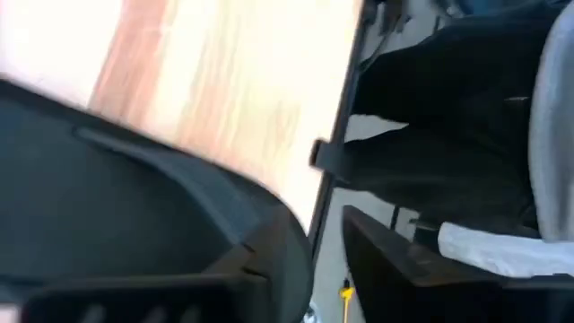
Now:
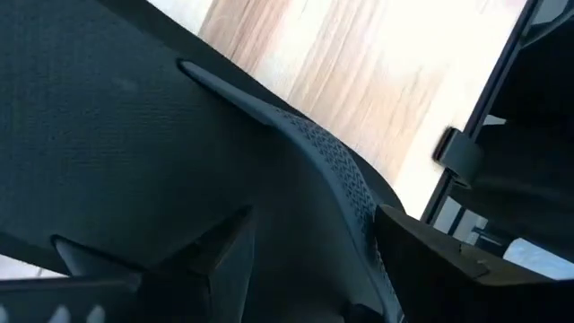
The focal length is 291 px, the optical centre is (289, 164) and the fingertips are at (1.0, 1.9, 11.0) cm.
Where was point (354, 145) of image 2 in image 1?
[239, 168]
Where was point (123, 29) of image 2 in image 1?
[27, 116]
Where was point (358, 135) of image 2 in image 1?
[240, 159]
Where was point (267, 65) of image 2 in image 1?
[151, 118]
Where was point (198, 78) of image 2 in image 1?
[89, 140]
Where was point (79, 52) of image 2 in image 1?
out of view
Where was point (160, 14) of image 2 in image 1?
[53, 103]
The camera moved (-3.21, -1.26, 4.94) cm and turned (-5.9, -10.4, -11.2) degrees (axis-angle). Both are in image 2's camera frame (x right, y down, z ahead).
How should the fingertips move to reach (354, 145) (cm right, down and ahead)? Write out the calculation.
In image 1: (239, 168)
Lens distortion: small
Without the rotation = (239, 168) rotated by (5.9, 10.4, 11.2) degrees = (295, 134)
Parallax in x = 295 - 354 = -59 px
Pixels from centre = 295 - 289 = 6 px
Depth = (focal length * move right - pixels from centre * move ahead) / parallax = (291 * (-3.21) - 6 * 4.94) / (-59) = (-934.11 - 29.64) / (-59) = -963.75 / (-59) = 16.3 cm
Right of the camera = (x - centre x) * depth / focal length = (354 - 289) * 16.3 / 291 = 3.6 cm
Down from the camera = (y - centre y) * depth / focal length = (145 - 164) * 16.3 / 291 = -1.1 cm
From the fingertips = (right, down, depth) - fingertips = (3.6, -1.1, 16.3) - (1.0, 1.9, 11.0) = (2.6, -3.0, 5.3) cm
Between the fingers? no
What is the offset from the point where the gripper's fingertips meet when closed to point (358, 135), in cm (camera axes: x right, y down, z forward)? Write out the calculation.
In image 1: (240, 159)
Lens distortion: small
Without the rotation = (240, 159) rotated by (5.9, 10.4, 11.2) degrees = (298, 125)
Parallax in x = 298 - 358 = -60 px
Pixels from centre = 298 - 289 = 9 px
Depth = (focal length * move right - pixels from centre * move ahead) / parallax = (291 * (-3.21) - 9 * 4.94) / (-60) = (-934.11 - 44.46) / (-60) = -978.57 / (-60) = 16.3 cm
Right of the camera = (x - centre x) * depth / focal length = (358 - 289) * 16.3 / 291 = 3.9 cm
Down from the camera = (y - centre y) * depth / focal length = (135 - 164) * 16.3 / 291 = -1.6 cm
From the fingertips = (right, down, depth) - fingertips = (3.9, -1.6, 16.3) - (1.0, 1.9, 11.0) = (2.9, -3.5, 5.3) cm
Between the fingers? no
